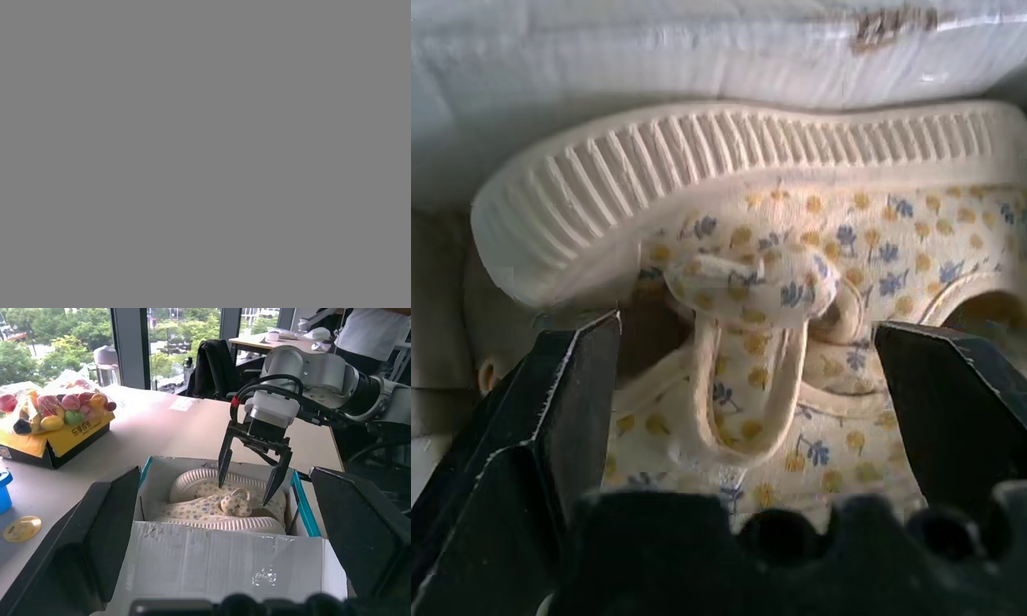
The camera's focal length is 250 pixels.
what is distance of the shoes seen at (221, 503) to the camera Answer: 30.4 centimeters
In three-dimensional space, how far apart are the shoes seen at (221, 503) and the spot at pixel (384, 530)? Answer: 24.5 centimeters
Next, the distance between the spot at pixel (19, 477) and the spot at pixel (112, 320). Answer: 101.7 centimeters
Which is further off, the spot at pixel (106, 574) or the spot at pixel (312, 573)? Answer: the spot at pixel (312, 573)
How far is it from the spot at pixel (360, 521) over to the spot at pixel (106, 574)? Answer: 7.2 centimeters
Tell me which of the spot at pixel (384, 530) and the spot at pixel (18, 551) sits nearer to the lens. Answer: the spot at pixel (384, 530)
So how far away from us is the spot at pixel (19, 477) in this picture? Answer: 41.9 centimeters
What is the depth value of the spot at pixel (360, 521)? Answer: 7.1 centimeters
